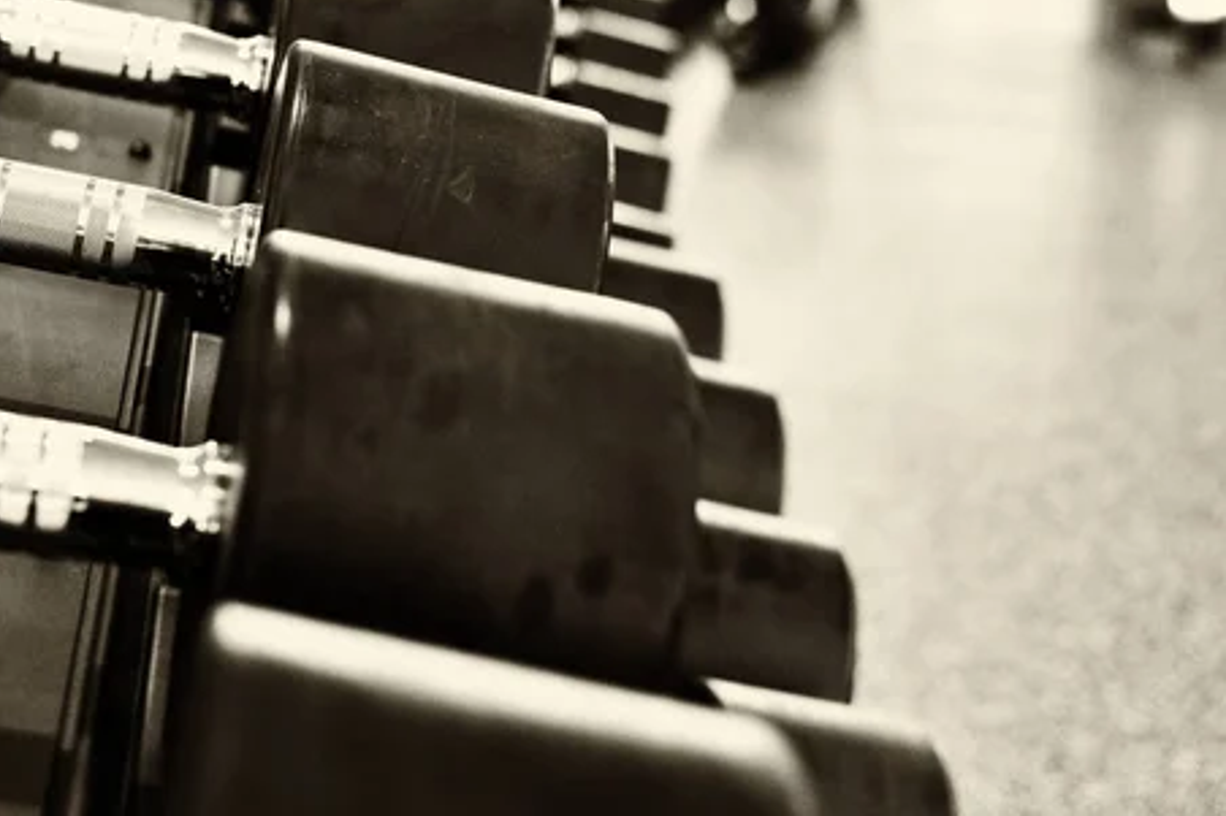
the black rubber weight end at <459, 459> - width	4.4 in
